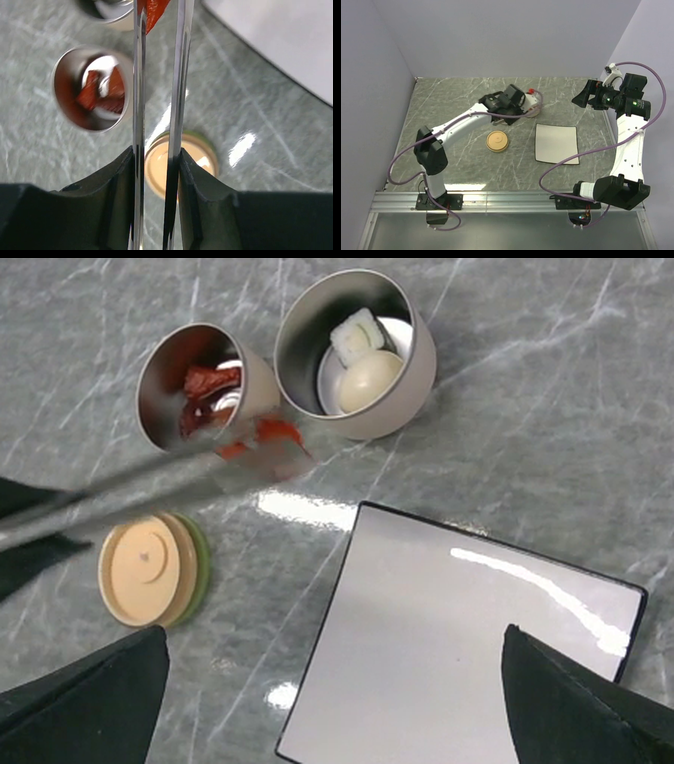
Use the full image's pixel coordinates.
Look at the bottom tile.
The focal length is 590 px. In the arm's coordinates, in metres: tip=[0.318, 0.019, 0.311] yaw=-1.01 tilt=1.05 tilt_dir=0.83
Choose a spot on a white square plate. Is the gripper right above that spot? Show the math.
White square plate: at (459, 687)
Spot straight below the gripper: (527, 639)
Error right in the picture ≈ -0.047 m
Error up in the picture ≈ -0.034 m
Picture right, in the arm's axes = (cos(yaw), sin(yaw)) = (cos(-1.01), sin(-1.01)) = (0.532, -0.847)
Picture up, in the arm's axes = (-sin(yaw), cos(yaw)) = (0.847, 0.532)
Move = error right · picture right + error up · picture up = -0.047 · (0.532, -0.847) + (-0.034) · (0.847, 0.532) = (-0.054, 0.022) m
Target = tip + move = (0.318, 0.019) + (-0.054, 0.022) = (0.264, 0.041) m
Length of the move = √((-0.054)² + 0.022²) = 0.058 m
Lined up (within 0.02 m)? 0.058 ≥ 0.02, so no
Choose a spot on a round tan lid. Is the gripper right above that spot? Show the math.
Round tan lid: at (152, 568)
Spot straight below the gripper: (527, 639)
Error right in the picture ≈ -0.325 m
Error up in the picture ≈ 0.065 m
Picture right, in the arm's axes = (cos(yaw), sin(yaw)) = (cos(-1.01), sin(-1.01)) = (0.532, -0.847)
Picture up, in the arm's axes = (-sin(yaw), cos(yaw)) = (0.847, 0.532)
Move = error right · picture right + error up · picture up = -0.325 · (0.532, -0.847) + 0.065 · (0.847, 0.532) = (-0.118, 0.310) m
Target = tip + move = (0.318, 0.019) + (-0.118, 0.310) = (0.200, 0.329) m
Length of the move = √((-0.118)² + 0.310²) = 0.332 m
Lined up (within 0.02 m)? 0.332 ≥ 0.02, so no
